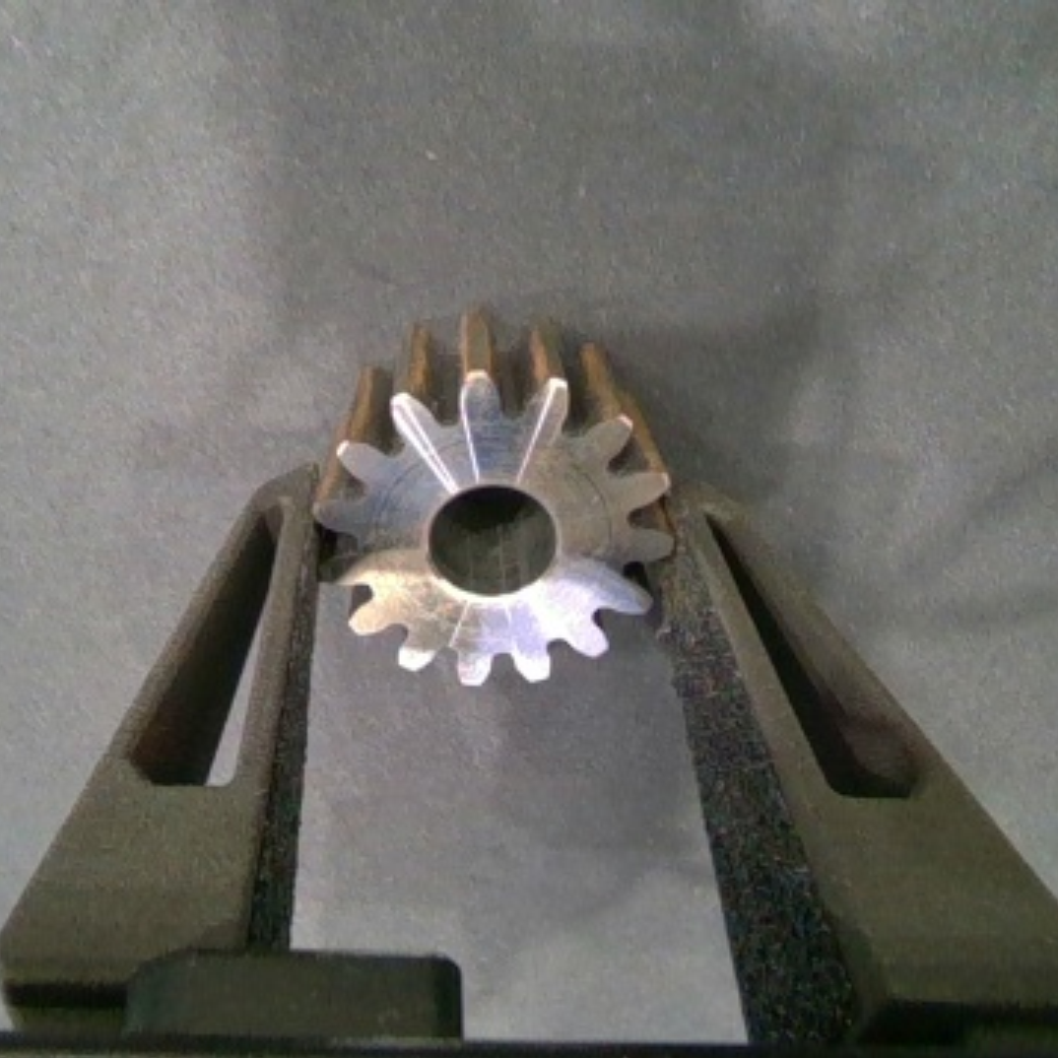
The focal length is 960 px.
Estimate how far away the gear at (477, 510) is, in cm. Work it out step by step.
Real span ≈ 3.6 cm
Opposite edges: (397, 430), (604, 637)
Span in pixels = √((604 - 397)² + (637 - 430)²) = 293 px
Depth = focal length · real span / span in pixels = 960 · 3.6 / 293 = 11.8 cm
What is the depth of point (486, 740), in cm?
16.3
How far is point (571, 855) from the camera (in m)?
0.17
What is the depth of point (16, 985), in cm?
6.4
